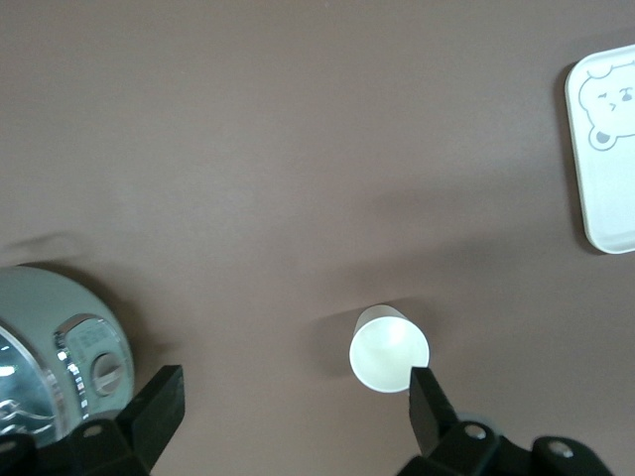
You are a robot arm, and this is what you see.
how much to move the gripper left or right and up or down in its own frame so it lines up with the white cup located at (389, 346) right: 9.1 cm, down: 8.6 cm
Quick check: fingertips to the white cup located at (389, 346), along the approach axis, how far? 28.2 cm
